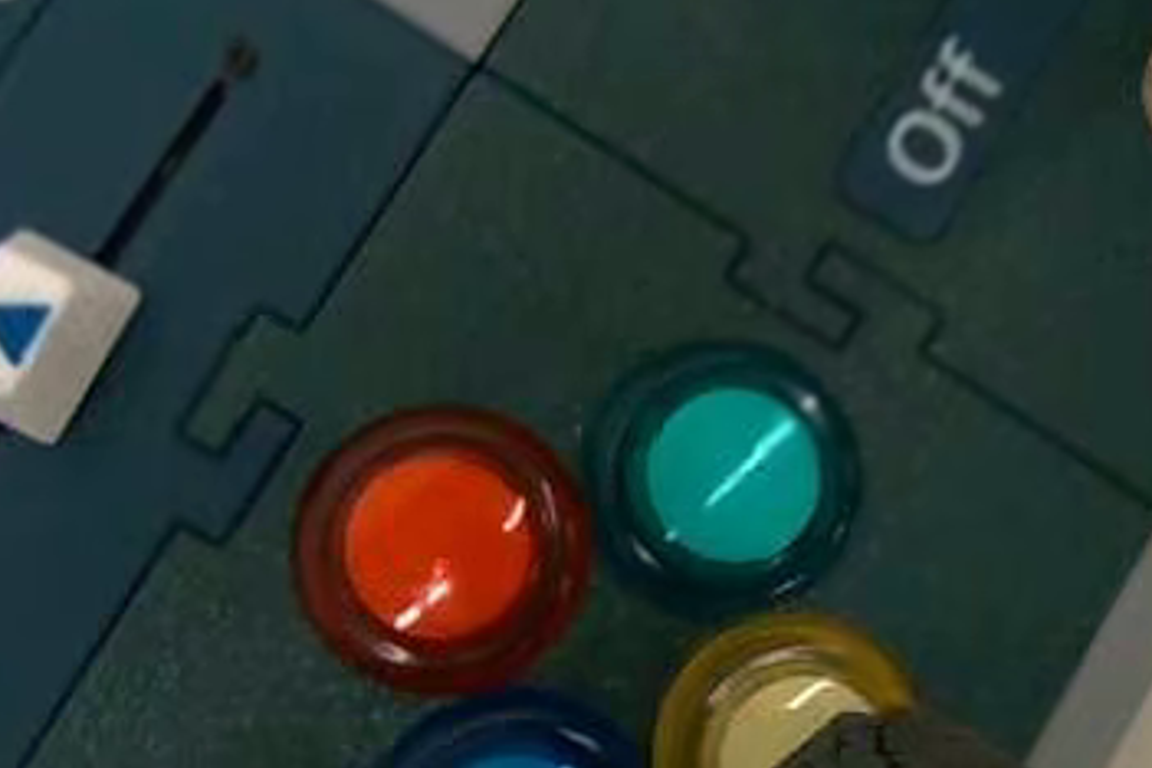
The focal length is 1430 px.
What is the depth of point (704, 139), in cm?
16.9
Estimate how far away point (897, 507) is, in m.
0.17
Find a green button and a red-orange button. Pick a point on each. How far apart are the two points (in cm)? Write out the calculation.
Green button: at (733, 480), depth ≈ 16.1 cm
Red-orange button: at (444, 562), depth ≈ 15.5 cm
Gap across the image ≈ 3.3 cm
Depth gap = 16.1 - 15.5 = 0.6 cm
Distance = sqrt(gap across the image^2 + depth gap^2) = sqrt(3.3^2 + 0.6^2) = 3.4 cm
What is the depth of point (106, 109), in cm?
15.6
